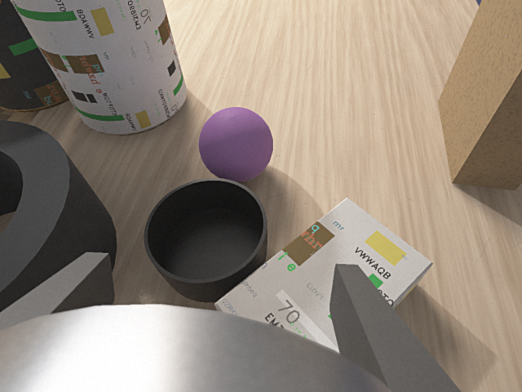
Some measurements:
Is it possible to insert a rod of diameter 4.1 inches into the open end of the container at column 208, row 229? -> No
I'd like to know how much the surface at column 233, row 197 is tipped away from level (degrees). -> 88 deg
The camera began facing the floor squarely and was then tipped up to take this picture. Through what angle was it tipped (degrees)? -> 38 deg
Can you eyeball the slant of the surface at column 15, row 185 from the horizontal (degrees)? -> 90 deg
